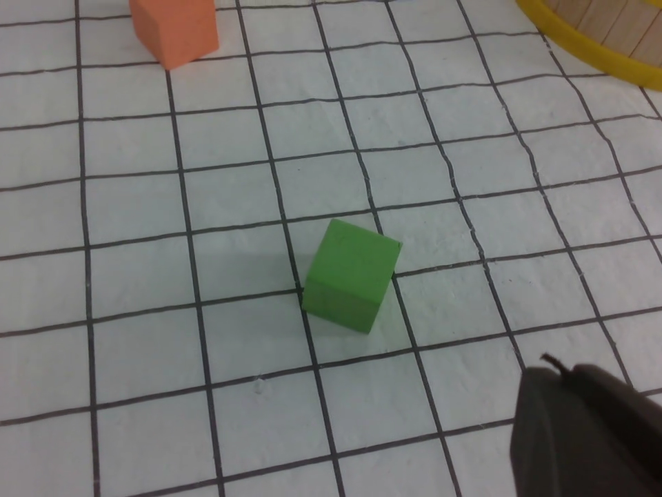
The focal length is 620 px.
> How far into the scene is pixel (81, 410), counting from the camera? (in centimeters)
26 cm
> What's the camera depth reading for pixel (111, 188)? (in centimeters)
32 cm
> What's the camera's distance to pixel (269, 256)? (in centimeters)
31 cm
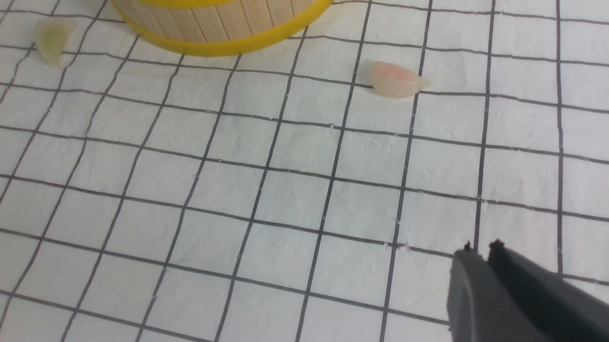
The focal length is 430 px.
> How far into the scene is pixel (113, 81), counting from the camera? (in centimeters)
36 cm
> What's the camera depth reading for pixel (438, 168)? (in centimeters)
29 cm
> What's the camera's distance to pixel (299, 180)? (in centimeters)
30 cm
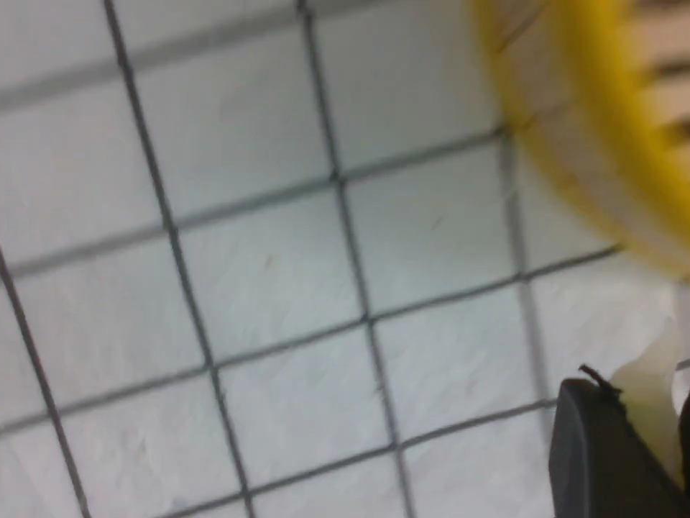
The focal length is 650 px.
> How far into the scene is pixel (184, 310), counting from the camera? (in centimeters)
21 cm
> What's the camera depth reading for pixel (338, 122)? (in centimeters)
21 cm
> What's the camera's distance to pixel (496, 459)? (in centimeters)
22 cm
